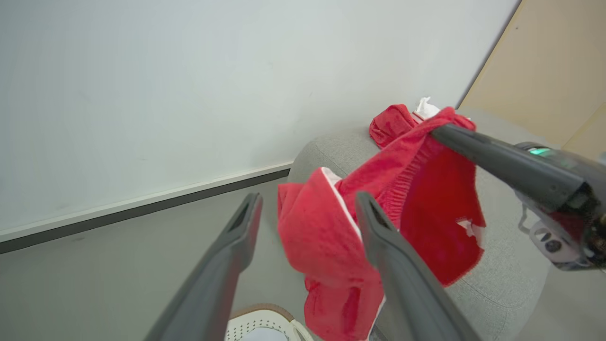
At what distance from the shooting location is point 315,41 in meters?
0.676

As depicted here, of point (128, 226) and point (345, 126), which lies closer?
point (128, 226)

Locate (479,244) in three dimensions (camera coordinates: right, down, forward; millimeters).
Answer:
(127, 45, 162)

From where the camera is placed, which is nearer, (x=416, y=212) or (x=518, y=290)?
(x=416, y=212)

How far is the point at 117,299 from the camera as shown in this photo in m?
0.513

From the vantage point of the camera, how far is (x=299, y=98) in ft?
2.522

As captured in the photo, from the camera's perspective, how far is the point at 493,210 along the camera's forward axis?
1.479 feet

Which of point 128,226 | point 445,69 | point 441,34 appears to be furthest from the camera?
point 445,69

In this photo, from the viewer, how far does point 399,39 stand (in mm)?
854

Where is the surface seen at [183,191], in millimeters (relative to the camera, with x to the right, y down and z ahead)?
(-374, 32, 723)

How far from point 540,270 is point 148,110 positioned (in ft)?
2.855

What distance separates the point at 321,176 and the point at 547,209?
0.434 feet

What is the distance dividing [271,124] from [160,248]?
493mm

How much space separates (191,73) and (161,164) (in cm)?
26.3

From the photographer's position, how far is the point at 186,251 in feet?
2.101

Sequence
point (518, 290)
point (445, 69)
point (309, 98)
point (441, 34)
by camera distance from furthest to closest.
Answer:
point (445, 69) > point (441, 34) > point (309, 98) > point (518, 290)

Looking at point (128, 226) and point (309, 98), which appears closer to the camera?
point (128, 226)

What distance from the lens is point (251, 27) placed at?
0.554 meters

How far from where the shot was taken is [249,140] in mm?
759

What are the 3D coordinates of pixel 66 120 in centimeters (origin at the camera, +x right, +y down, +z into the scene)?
(-48.9, -12.6, 45.6)

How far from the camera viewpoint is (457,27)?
1003mm

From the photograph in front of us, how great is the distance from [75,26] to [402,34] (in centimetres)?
94.6

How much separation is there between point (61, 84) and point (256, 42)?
1.375 ft
